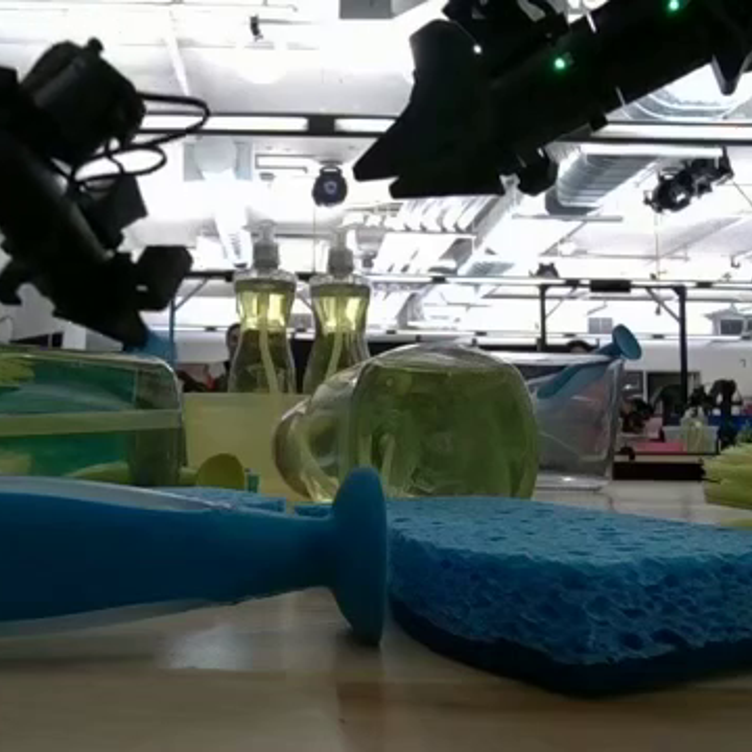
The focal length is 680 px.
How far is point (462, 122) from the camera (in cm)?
35.2
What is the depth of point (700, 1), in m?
0.35
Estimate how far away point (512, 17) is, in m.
0.40
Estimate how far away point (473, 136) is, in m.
0.37
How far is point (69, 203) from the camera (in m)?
0.49
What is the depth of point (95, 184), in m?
0.56
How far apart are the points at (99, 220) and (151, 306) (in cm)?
8.7
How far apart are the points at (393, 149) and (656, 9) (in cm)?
15.3
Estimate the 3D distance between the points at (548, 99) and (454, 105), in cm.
7.8
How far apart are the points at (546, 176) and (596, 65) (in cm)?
11.4
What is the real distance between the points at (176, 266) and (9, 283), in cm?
15.9
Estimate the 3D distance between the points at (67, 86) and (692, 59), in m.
0.38
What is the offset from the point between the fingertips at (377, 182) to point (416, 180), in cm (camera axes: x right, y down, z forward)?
3.0, -0.5, 1.4
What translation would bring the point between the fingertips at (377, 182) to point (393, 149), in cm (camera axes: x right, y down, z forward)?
0.4, -0.6, -5.1
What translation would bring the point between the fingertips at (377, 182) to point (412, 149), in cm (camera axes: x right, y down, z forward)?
1.4, -0.4, -5.9
